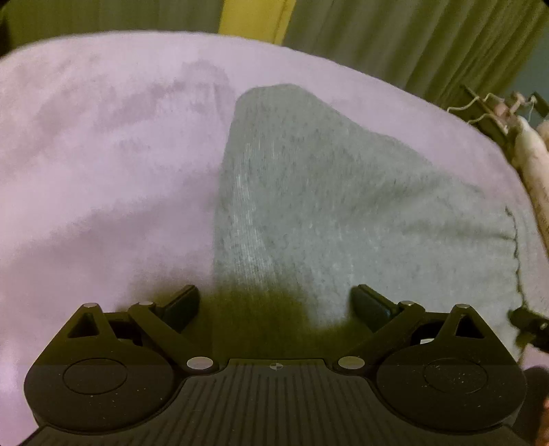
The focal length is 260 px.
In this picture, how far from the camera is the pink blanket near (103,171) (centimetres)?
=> 16.5 centimetres
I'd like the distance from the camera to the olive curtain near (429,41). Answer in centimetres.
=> 84.6 centimetres
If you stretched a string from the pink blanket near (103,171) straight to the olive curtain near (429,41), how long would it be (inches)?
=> 57.0 inches
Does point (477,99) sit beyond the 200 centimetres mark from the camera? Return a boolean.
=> false
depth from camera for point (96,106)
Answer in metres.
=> 0.201 metres
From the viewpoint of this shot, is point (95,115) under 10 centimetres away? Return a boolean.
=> false
